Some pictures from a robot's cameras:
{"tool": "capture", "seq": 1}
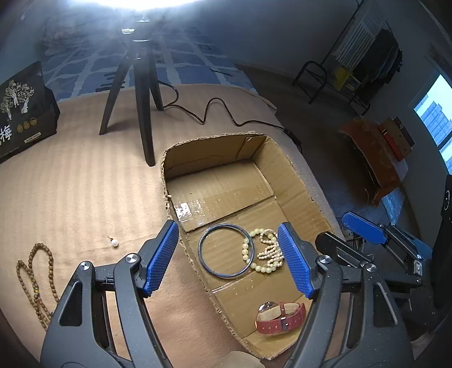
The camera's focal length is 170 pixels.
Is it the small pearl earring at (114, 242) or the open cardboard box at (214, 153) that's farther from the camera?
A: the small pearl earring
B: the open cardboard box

B

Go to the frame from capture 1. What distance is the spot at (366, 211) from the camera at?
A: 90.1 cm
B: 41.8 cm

A

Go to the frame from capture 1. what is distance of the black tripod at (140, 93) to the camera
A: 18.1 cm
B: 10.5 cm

A

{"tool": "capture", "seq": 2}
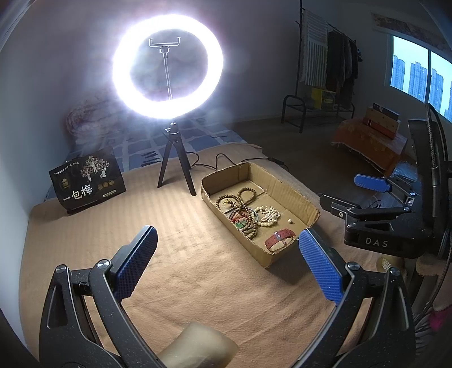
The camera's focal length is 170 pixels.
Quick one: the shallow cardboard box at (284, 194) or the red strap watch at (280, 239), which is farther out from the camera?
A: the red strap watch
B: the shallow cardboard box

B

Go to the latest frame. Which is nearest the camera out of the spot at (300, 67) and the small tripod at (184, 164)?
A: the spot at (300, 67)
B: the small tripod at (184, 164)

B

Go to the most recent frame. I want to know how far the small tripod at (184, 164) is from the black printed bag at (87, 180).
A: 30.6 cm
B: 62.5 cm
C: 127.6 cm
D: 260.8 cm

A

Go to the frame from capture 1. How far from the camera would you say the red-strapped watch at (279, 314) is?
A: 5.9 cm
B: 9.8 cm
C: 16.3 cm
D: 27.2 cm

C

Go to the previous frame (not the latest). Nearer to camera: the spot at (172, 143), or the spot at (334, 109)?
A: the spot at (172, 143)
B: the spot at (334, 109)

A

